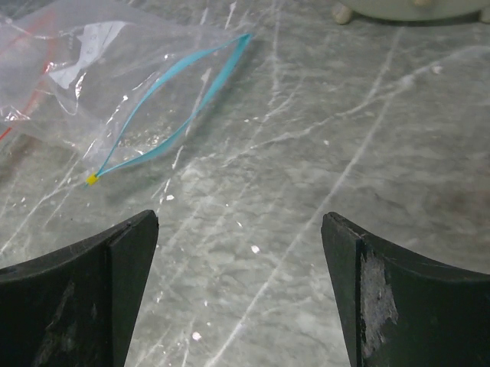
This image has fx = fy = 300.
Say whether the arm needs to shift left or right to align with the red-orange zip at <23, 46>. -> Left
How far forward must the end effector still travel before its fingertips come level with the red-orange zip at <23, 46>? -> 29.4 centimeters
